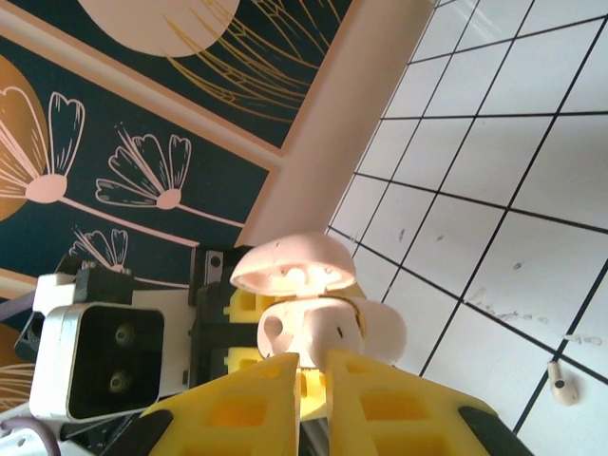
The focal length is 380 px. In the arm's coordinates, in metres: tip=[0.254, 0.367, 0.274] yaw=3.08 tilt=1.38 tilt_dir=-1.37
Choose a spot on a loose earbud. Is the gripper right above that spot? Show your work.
Loose earbud: at (565, 385)
Spot straight below the gripper: right of the image
Error right in the image ~ -0.035 m
Error up in the image ~ 0.068 m
Image right, in the arm's axes = (cos(yaw), sin(yaw)) = (cos(3.08), sin(3.08)) = (-0.998, 0.062)
Image up, in the arm's axes = (-sin(yaw), cos(yaw)) = (-0.062, -0.998)
Move = error right * image right + error up * image up = -0.035 * (-0.998, 0.062) + 0.068 * (-0.062, -0.998) = (0.031, -0.070) m
Target = tip + move = (0.254, 0.367) + (0.031, -0.070) = (0.285, 0.297) m
Length of the move = sqrt(0.031**2 + (-0.070)**2) = 0.077 m
Lined up (within 0.02 m)? 0.077 >= 0.02, so no
